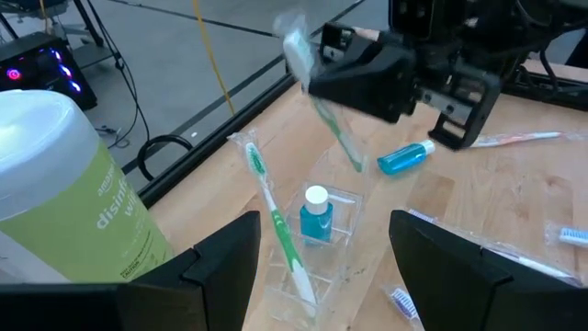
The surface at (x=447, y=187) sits 16.3 inches from the camera.
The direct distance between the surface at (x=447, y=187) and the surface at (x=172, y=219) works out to 14.9 inches.
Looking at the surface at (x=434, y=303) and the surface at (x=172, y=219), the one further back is the surface at (x=172, y=219).
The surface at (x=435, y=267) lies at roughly 3.1 inches from the camera.
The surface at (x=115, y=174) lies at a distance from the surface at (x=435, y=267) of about 9.8 inches.
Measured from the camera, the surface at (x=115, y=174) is 9.6 inches away.
